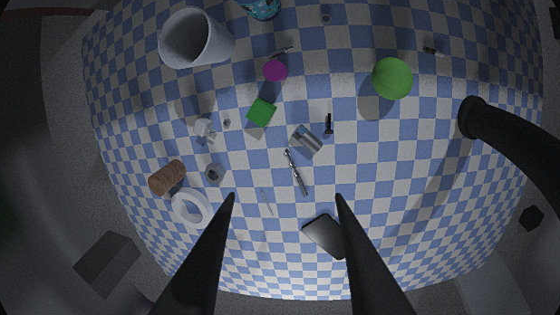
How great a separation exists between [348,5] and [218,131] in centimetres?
32.7

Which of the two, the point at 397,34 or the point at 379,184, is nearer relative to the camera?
the point at 397,34

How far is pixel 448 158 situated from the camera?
301mm

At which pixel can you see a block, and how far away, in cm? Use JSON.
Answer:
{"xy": [261, 111], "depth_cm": 30.0}

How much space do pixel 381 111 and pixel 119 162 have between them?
686 mm

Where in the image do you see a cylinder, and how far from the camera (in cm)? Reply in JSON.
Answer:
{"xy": [275, 71], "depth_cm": 25.5}

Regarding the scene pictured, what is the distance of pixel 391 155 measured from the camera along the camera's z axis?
0.324 m

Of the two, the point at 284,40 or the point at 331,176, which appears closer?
the point at 284,40

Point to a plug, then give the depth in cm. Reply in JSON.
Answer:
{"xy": [279, 52], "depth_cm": 28.1}

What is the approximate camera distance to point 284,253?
0.467m

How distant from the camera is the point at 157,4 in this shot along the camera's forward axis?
10.63 inches

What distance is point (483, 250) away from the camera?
375mm

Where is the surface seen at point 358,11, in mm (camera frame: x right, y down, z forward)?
(127, -239, 239)

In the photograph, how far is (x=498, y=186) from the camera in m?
0.290

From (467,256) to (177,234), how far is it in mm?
990

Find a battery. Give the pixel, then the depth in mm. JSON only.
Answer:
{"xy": [307, 139], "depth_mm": 314}

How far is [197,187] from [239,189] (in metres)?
0.110

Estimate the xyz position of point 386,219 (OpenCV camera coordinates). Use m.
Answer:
(0.239, 0.139, 0.379)

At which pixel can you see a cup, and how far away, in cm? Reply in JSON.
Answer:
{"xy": [192, 38], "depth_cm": 25.8}

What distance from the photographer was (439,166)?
31.1 centimetres

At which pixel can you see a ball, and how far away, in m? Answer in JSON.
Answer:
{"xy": [391, 78], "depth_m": 0.220}

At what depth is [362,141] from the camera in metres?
0.325
